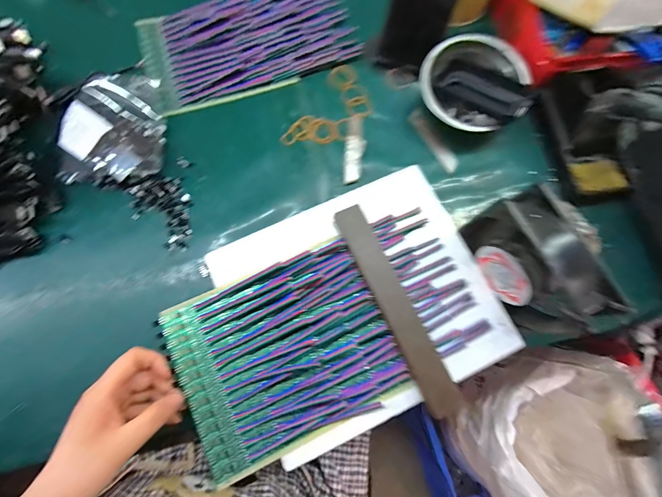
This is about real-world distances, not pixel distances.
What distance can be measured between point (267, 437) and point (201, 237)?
222 millimetres

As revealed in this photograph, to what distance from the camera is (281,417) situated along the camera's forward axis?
271 millimetres

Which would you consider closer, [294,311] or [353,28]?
[294,311]

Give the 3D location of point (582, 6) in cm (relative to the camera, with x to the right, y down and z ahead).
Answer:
(26.5, -25.6, 32.5)

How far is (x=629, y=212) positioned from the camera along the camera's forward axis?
0.375m

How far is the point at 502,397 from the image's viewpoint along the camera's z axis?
22.95 inches

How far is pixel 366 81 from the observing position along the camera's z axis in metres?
0.413

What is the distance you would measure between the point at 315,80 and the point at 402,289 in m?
0.308

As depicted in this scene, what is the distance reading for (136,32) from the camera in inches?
16.54

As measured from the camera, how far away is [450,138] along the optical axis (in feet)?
1.298

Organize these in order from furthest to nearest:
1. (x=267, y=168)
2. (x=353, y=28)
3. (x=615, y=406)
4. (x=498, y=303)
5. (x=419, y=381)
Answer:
(x=615, y=406) → (x=353, y=28) → (x=267, y=168) → (x=498, y=303) → (x=419, y=381)

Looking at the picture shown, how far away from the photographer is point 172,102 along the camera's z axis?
397 millimetres

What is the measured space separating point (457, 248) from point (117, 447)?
1.140 feet

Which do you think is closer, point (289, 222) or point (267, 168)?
point (289, 222)

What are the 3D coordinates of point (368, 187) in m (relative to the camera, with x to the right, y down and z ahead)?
(0.042, -0.069, 0.341)

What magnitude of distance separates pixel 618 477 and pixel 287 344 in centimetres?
71.2

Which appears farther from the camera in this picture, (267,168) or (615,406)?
(615,406)

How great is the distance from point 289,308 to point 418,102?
322mm

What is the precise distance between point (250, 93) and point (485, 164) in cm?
32.2

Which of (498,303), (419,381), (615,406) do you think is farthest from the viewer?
(615,406)

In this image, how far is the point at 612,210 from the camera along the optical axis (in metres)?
0.386

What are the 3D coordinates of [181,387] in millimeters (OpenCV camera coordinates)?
(-137, 128, 270)

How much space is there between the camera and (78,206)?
14.00 inches
